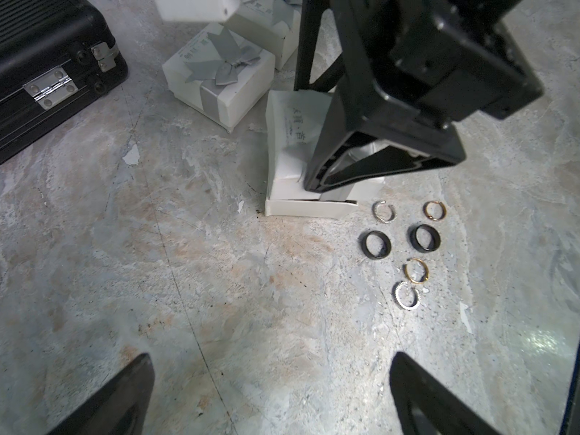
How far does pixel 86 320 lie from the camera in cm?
17.1

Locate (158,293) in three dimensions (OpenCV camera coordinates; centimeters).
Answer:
(-10.4, 5.6, 18.3)

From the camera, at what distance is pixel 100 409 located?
6.1cm

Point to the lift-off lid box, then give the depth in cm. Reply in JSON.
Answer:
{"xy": [305, 208], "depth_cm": 19.7}

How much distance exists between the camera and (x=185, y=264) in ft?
0.634

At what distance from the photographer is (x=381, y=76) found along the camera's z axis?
81mm

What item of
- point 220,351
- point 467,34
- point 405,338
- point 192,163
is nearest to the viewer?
point 467,34

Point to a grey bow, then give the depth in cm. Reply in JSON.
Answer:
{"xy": [218, 71], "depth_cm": 21.0}

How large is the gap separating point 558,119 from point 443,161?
0.307 m

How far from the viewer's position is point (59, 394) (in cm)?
15.5

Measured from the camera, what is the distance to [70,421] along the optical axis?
57 millimetres

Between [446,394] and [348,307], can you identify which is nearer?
[446,394]

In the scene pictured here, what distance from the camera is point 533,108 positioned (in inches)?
11.66

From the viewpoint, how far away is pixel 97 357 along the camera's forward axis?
0.164 m

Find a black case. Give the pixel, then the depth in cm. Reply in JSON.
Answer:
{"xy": [3, 74], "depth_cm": 16.6}

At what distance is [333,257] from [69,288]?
21.2cm

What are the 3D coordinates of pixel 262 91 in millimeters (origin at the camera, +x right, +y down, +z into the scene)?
(-29, -118, 246)

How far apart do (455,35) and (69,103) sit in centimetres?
29.0

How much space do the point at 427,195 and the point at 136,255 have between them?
0.871 feet

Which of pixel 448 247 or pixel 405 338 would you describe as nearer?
pixel 405 338
